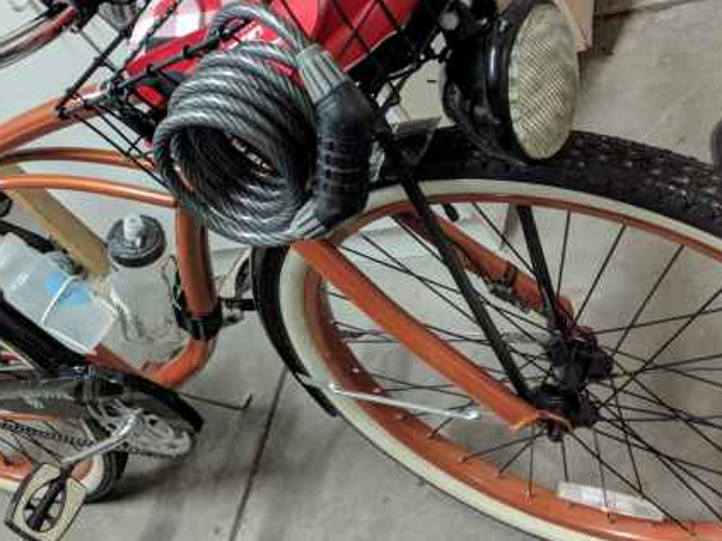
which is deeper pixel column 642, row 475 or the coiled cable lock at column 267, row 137 pixel column 642, row 475
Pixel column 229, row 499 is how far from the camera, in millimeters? 1340
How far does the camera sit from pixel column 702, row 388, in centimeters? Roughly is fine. 117
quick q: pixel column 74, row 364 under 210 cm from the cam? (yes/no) Yes
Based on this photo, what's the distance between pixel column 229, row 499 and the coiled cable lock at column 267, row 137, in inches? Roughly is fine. 33
